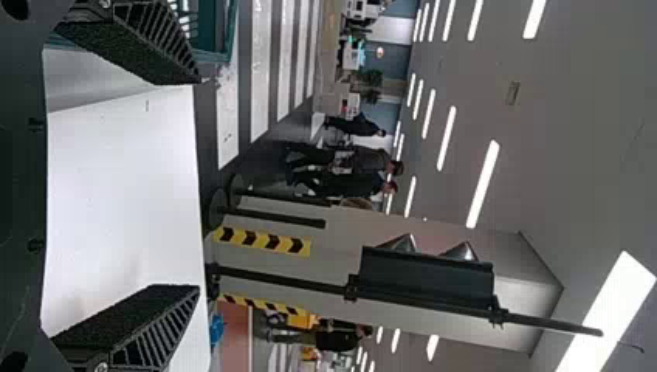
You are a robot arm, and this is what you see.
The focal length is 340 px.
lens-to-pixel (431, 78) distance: 8.9m
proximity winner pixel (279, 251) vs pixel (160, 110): pixel (160, 110)
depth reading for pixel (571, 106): 2.7m
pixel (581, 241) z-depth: 2.4m
